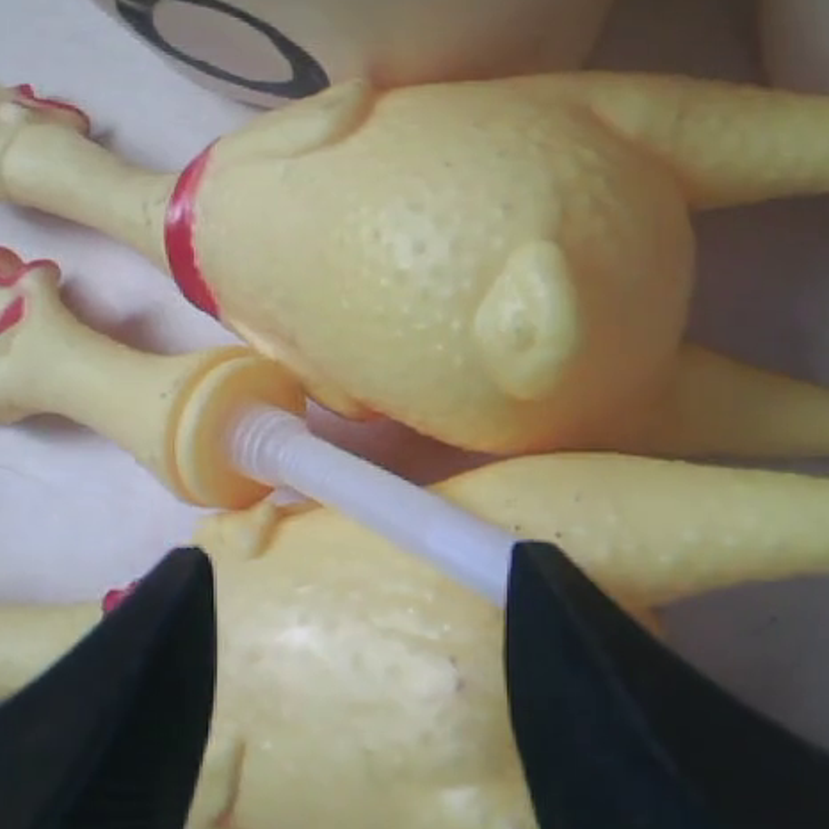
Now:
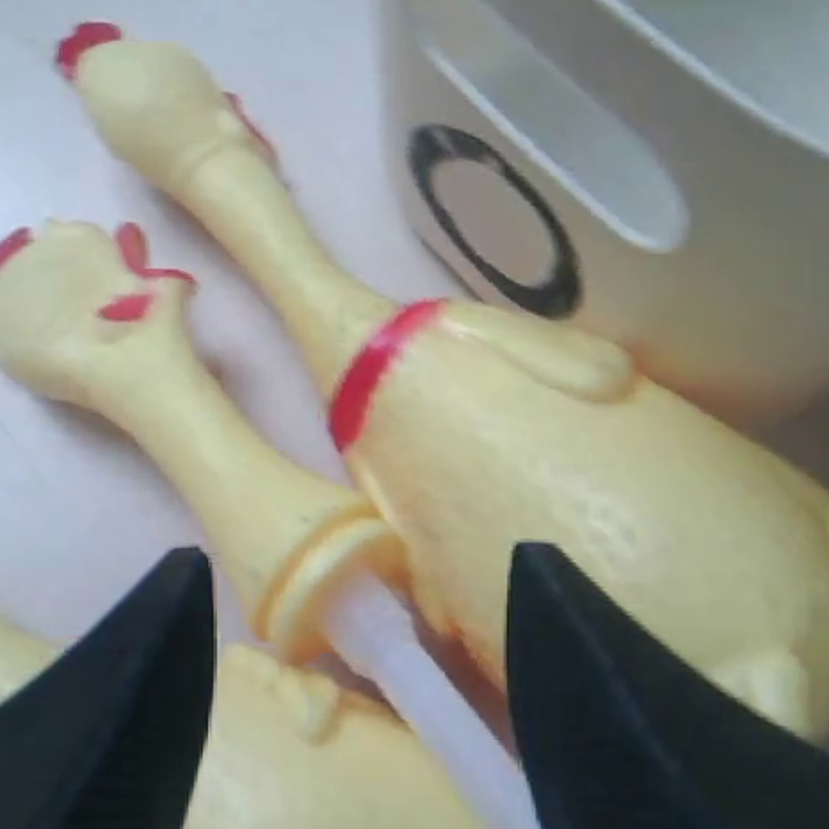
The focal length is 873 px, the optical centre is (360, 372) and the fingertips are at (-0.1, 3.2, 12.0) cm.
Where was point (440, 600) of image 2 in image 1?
[335, 388]
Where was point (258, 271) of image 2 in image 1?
[89, 218]
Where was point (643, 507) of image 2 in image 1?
[394, 205]
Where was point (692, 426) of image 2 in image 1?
[430, 104]
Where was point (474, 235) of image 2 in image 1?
[230, 66]
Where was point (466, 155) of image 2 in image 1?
[150, 2]
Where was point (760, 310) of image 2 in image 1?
out of view
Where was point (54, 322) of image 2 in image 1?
out of view
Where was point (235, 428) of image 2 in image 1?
[109, 358]
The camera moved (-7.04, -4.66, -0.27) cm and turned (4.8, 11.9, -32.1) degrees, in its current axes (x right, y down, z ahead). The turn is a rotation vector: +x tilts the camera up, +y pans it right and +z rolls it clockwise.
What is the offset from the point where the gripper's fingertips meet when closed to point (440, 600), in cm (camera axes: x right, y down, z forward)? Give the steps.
Same point in image 1: (335, 388)
Lens distortion: small
Corrected for the turn = (335, 388) rotated by (-4.8, -11.9, 32.1) degrees = (133, 392)
Disparity in x = 133 - 440 = -307 px
Pixels from centre = 133 - 360 = -227 px
Depth = (focal length · move right - pixels from centre · move ahead) / disparity = (873 · (-7.04) - (-227) · (-0.27)) / (-307) = (-6145.92 - 61.29) / (-307) = -6207.21 / (-307) = 20.2 cm
Right of the camera = (x - centre x) · depth / focal length = (440 - 360) · 20.2 / 873 = 1.9 cm
Down from the camera = (y - centre y) · depth / focal length = (600 - 372) · 20.2 / 873 = 5.3 cm
Offset = (right, down, depth) - fingertips = (1.9, 5.3, 20.2) - (-0.1, 3.2, 12.0) = (2.0, 2.1, 8.2) cm
Between the fingers? no
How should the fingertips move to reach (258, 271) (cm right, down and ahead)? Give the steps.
Same point in image 1: (89, 218)
Lens distortion: small
Corrected for the turn = (89, 218) rotated by (-4.8, -11.9, 32.1) degrees = (6, 102)
Disparity in x = 6 - 258 = -252 px
Pixels from centre = 6 - 360 = -354 px
Depth = (focal length · move right - pixels from centre · move ahead) / disparity = (873 · (-7.04) - (-354) · (-0.27)) / (-252) = (-6145.92 - 95.58) / (-252) = -6241.5 / (-252) = 24.8 cm
Right of the camera = (x - centre x) · depth / focal length = (258 - 360) · 24.8 / 873 = -2.9 cm
Down from the camera = (y - centre y) · depth / focal length = (271 - 372) · 24.8 / 873 = -2.9 cm
Offset = (right, down, depth) - fingertips = (-2.9, -2.9, 24.8) - (-0.1, 3.2, 12.0) = (-2.8, -6.1, 12.8) cm
Between the fingers? no
